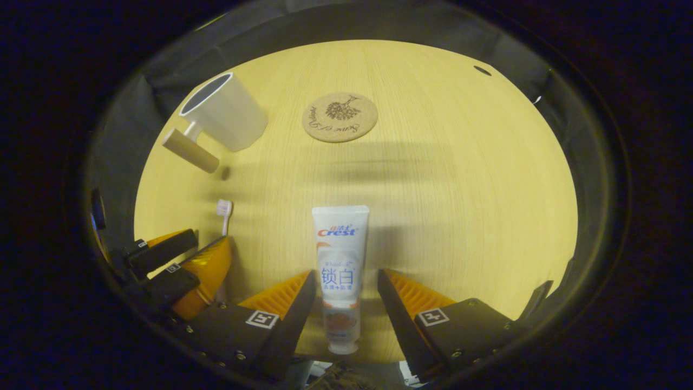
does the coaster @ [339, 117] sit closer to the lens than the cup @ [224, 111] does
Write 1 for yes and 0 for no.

0

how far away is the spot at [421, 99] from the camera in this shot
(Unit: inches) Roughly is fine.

7 inches

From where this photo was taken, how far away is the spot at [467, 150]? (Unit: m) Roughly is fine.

0.16 meters

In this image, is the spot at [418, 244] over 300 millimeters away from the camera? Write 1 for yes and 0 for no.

0

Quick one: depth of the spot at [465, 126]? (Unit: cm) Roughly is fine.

17 centimeters

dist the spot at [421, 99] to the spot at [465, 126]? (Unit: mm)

71 millimeters

